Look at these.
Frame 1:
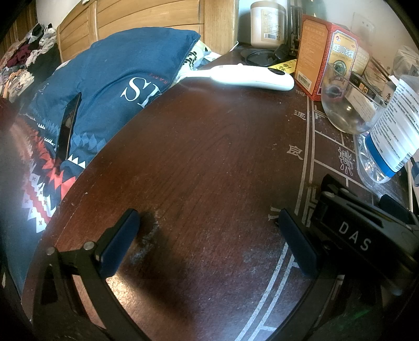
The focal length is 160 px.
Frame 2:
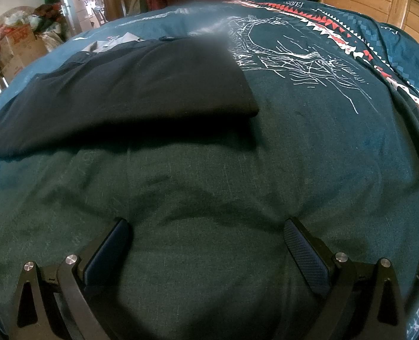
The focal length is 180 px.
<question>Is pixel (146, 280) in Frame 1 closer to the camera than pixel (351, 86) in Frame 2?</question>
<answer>Yes</answer>
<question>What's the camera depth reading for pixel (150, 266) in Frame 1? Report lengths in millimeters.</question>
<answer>Around 96 millimetres</answer>
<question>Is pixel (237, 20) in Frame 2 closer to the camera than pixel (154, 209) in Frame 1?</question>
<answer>No</answer>
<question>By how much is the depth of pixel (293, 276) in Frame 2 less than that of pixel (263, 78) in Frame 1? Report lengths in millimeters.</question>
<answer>126 millimetres</answer>
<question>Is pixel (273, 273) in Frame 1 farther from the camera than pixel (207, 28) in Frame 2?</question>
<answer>No</answer>
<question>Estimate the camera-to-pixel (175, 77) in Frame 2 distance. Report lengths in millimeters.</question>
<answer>Around 136 millimetres</answer>
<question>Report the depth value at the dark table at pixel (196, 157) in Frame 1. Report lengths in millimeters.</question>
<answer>Around 150 millimetres</answer>
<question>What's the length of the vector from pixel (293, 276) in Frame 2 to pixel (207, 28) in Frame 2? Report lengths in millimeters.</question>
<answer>Around 409 millimetres</answer>
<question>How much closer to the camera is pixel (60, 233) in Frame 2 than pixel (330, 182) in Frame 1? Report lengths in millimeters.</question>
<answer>27 millimetres</answer>
